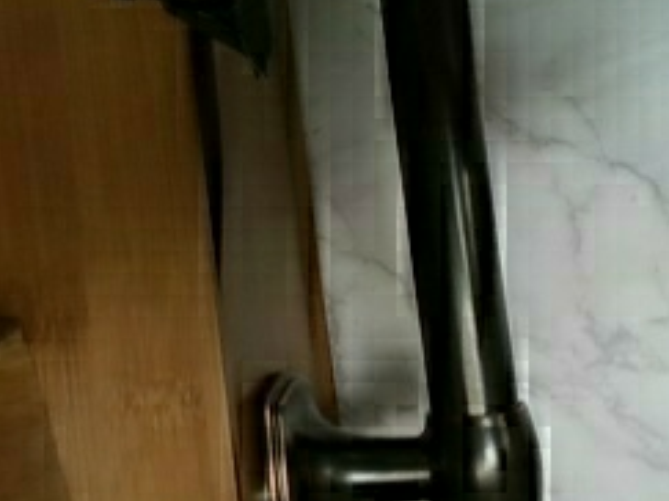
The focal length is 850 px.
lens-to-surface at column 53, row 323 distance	0.173 m
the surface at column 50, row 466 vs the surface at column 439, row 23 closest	The surface at column 50, row 466
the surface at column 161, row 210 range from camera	0.169 m
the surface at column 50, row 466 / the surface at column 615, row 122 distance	0.203 m
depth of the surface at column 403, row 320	0.291 m
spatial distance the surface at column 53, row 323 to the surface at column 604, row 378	0.182 m
